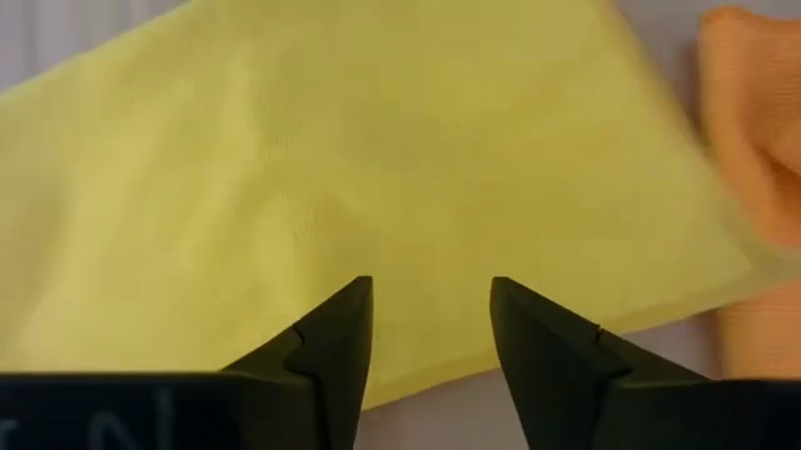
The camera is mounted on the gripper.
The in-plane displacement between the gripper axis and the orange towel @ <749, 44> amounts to 0.110 m right and 0.068 m up.
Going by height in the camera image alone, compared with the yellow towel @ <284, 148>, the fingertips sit lower.
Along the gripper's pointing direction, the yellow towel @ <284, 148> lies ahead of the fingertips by 0.080 m.
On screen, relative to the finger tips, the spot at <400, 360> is lower.
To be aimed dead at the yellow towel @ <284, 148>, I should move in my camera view up.
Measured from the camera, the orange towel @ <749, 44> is 0.139 m away.
